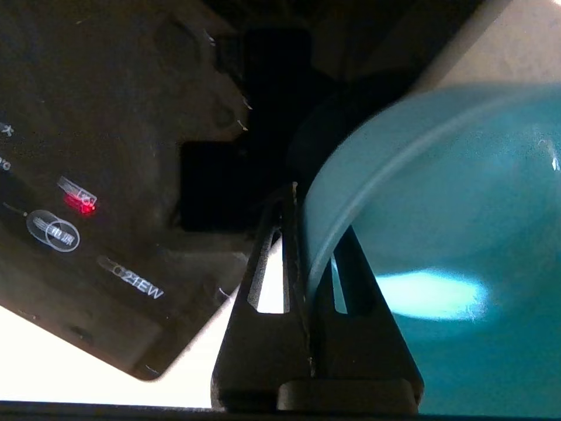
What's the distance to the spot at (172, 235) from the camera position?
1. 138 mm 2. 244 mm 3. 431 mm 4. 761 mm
1.
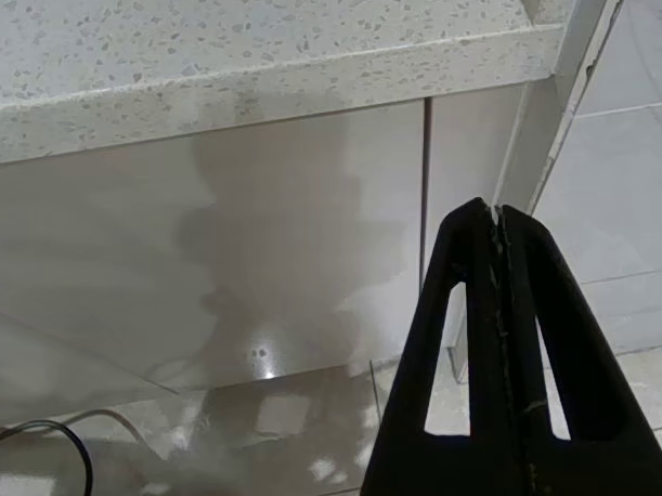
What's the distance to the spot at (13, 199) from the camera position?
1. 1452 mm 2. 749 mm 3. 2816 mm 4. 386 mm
4.
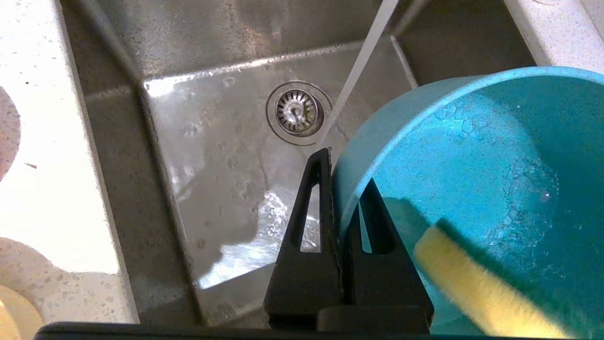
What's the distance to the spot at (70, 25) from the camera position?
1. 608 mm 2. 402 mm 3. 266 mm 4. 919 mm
3.
